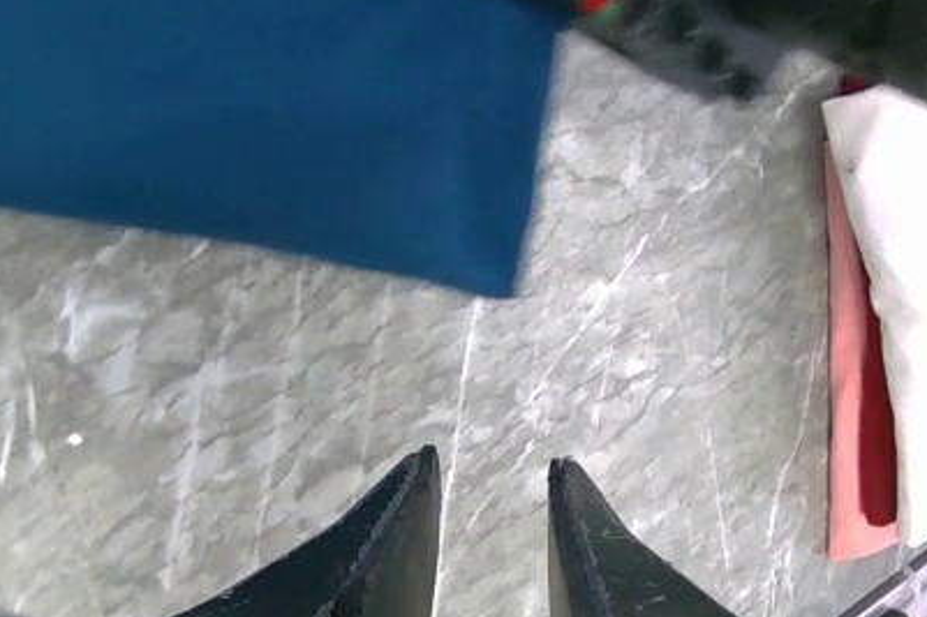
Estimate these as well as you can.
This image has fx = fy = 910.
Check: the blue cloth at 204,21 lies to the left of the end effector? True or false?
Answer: True.
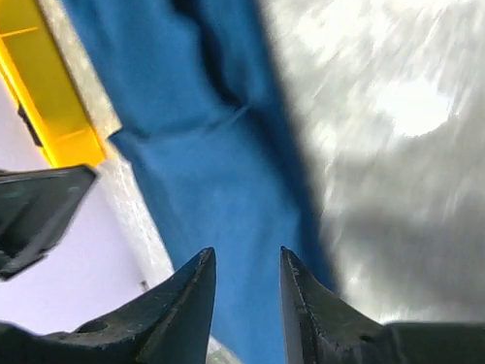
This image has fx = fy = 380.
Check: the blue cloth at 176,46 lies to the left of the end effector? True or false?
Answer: True.
